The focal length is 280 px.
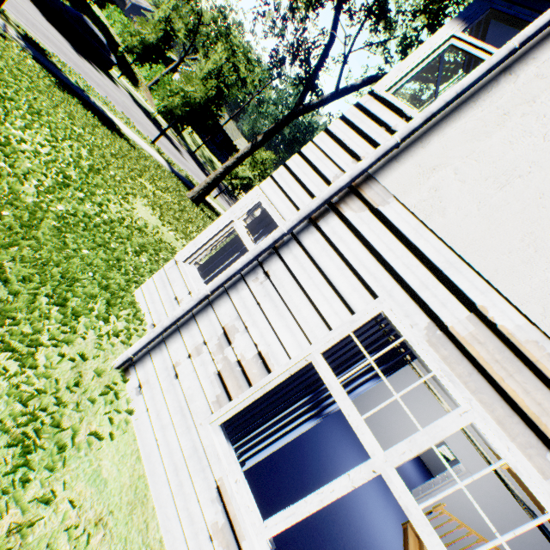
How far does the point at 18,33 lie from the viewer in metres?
11.3

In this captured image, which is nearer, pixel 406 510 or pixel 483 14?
pixel 406 510

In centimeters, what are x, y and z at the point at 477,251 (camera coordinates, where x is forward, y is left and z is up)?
(213, -157, 18)

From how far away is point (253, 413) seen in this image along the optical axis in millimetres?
2840

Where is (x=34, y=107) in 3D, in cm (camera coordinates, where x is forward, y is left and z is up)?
(678, 592, 412)

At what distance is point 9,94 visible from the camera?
6.28 metres

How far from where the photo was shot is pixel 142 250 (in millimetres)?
5527

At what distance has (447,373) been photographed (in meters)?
1.98

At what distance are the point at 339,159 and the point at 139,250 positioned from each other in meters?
4.13

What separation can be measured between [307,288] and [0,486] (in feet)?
8.47

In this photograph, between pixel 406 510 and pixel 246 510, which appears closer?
pixel 406 510

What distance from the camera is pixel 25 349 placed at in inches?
97.7

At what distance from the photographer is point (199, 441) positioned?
102 inches

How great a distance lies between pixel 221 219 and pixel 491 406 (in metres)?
3.49

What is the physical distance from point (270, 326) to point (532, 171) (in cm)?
247

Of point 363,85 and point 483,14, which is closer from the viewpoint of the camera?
point 483,14

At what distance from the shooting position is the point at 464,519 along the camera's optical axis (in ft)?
29.4

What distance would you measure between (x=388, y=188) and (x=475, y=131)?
2.73ft

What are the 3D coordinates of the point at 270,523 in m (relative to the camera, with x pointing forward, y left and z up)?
(2.21, 0.04, -2.00)

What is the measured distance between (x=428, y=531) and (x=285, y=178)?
12.0 feet

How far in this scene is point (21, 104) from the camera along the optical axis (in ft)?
20.1

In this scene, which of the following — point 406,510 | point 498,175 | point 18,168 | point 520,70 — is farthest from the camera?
point 18,168

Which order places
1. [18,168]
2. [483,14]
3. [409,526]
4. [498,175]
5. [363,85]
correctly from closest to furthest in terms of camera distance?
[498,175], [483,14], [18,168], [409,526], [363,85]
